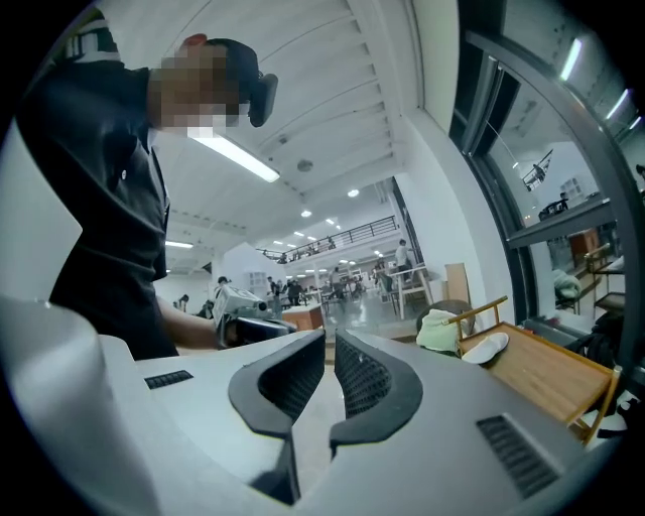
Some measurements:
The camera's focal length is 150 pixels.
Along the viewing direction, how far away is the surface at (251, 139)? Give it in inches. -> Estimated at 57.1 in.
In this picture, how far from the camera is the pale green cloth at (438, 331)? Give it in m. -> About 0.980 m from the camera.
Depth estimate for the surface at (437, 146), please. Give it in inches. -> Depth: 38.7 in.
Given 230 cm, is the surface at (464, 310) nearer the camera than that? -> Yes
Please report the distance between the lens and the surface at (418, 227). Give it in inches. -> Looks like 107.2 in.
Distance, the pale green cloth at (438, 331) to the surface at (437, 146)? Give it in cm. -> approx 156.4 cm
